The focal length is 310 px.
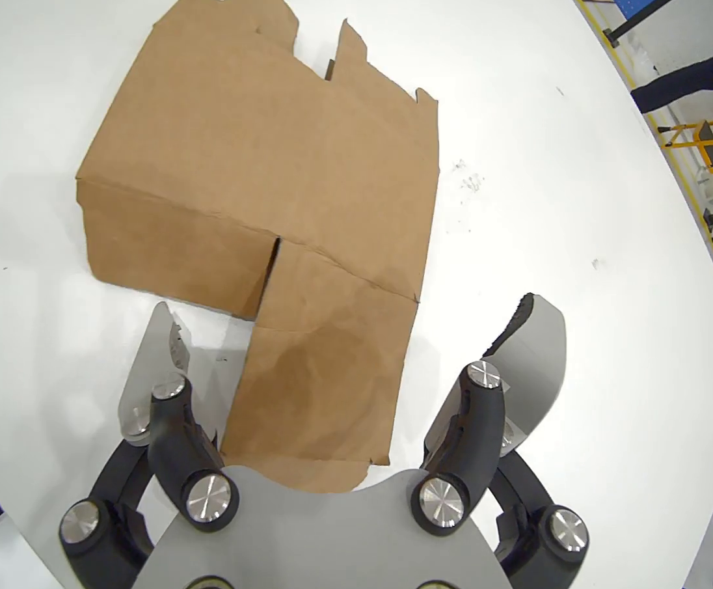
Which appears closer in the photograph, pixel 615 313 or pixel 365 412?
pixel 365 412

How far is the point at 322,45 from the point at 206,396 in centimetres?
20.0

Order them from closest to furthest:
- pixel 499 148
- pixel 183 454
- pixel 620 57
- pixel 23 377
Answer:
pixel 183 454, pixel 23 377, pixel 499 148, pixel 620 57

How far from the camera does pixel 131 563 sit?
60mm

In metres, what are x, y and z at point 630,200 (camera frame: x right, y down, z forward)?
(0.263, -0.090, 0.302)

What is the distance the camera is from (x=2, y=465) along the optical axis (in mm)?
97

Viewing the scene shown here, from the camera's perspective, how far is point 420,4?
8.74 inches

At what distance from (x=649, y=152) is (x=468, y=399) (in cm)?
43.6

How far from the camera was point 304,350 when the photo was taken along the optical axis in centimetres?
13.4

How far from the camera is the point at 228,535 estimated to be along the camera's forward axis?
2.11 inches

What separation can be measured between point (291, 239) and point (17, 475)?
0.130 metres

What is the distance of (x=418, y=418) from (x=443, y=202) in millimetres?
128

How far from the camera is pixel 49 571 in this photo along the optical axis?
3.82 inches

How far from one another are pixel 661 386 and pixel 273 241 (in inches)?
13.84

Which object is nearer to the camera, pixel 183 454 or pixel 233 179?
pixel 183 454

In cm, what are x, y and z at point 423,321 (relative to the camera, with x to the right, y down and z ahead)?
(3.5, 1.7, 17.7)

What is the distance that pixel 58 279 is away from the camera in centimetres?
11.2

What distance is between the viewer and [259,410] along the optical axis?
126 millimetres

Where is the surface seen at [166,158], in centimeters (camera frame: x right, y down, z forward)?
(-7.5, -5.2, 11.7)

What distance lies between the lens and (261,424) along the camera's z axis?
127mm

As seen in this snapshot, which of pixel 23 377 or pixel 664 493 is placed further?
pixel 664 493

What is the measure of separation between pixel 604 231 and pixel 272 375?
0.981 ft

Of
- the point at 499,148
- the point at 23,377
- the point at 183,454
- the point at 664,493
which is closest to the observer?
the point at 183,454
